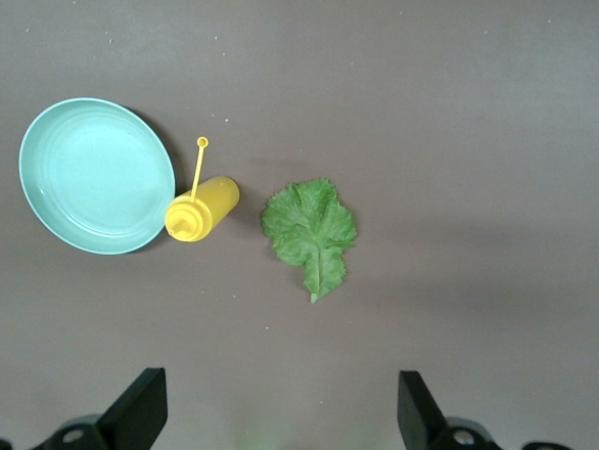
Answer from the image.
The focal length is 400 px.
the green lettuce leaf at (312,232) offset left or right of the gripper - Right: 0.014 m
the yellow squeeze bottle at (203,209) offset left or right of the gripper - Left: 0.094 m
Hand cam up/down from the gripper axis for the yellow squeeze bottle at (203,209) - Up
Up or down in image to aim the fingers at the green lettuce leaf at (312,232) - Up
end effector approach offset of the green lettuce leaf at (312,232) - 0.366 m
